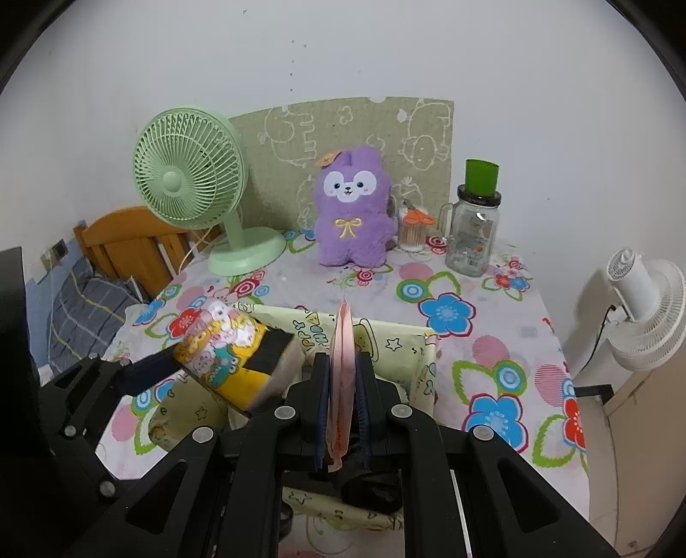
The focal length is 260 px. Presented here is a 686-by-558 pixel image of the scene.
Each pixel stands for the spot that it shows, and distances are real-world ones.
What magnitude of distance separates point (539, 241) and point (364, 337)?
0.517m

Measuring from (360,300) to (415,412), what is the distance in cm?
31.5

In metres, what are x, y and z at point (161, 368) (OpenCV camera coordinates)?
(-0.112, 0.047, 0.133)

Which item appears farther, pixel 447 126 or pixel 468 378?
pixel 447 126

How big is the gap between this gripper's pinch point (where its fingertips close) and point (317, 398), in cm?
4.4

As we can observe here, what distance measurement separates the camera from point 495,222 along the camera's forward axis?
0.349 m

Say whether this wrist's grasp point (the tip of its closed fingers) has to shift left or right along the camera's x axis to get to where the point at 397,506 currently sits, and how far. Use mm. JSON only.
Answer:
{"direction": "right", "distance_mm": 30}

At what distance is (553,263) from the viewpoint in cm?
48.4

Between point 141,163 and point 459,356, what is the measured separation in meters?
0.551

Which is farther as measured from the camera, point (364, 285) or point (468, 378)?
point (364, 285)

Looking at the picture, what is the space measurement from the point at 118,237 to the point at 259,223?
2.109 ft

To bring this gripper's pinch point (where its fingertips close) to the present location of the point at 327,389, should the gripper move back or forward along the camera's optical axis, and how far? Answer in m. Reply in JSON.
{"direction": "back", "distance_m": 0.031}

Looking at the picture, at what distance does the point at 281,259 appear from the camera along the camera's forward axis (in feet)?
1.644

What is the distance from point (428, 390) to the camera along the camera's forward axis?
0.533ft

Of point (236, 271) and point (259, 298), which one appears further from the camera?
point (236, 271)

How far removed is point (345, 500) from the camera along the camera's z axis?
0.112 m

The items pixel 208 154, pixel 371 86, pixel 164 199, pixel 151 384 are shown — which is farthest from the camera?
pixel 371 86

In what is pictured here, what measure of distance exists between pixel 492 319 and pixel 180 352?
0.369 metres

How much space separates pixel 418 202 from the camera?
0.497 metres

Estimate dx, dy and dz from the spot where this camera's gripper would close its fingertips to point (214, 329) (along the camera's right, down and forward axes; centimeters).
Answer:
(-8.0, -1.4, 2.1)

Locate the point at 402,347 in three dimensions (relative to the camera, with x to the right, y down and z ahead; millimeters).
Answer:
(51, 44, 213)

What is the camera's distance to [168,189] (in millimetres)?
318

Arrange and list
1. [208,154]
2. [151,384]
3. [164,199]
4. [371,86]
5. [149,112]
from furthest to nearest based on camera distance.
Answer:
[149,112], [371,86], [164,199], [208,154], [151,384]

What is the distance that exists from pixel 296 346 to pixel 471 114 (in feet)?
1.608

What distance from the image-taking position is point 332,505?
110 millimetres

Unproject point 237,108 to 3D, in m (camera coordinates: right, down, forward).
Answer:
(-0.220, -0.395, 0.429)

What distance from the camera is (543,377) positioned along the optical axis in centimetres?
24.5
